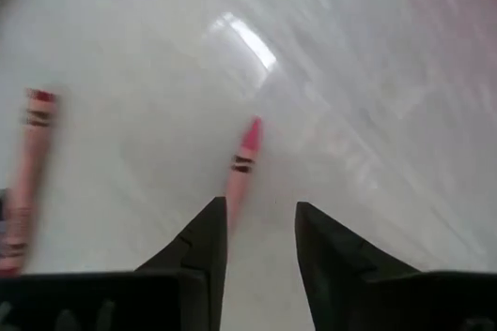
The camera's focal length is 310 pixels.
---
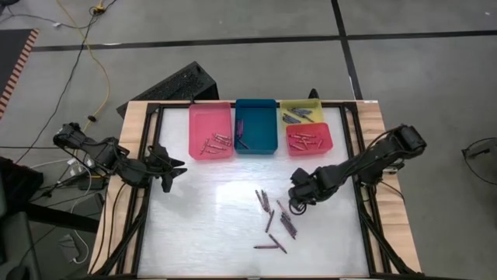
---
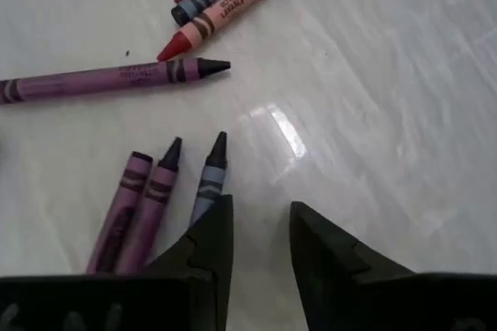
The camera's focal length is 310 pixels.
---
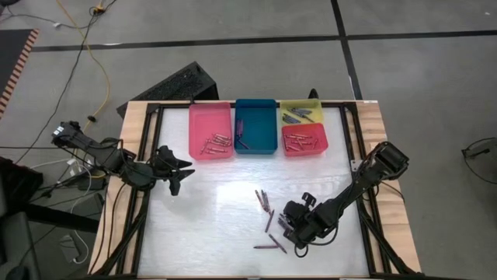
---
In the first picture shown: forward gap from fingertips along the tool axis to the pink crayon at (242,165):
26 mm.
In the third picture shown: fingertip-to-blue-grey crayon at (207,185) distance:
23 mm.
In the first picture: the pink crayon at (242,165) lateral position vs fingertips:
Left by 7 mm.
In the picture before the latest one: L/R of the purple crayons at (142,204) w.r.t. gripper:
Left.
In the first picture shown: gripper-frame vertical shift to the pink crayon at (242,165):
Up by 9 mm.
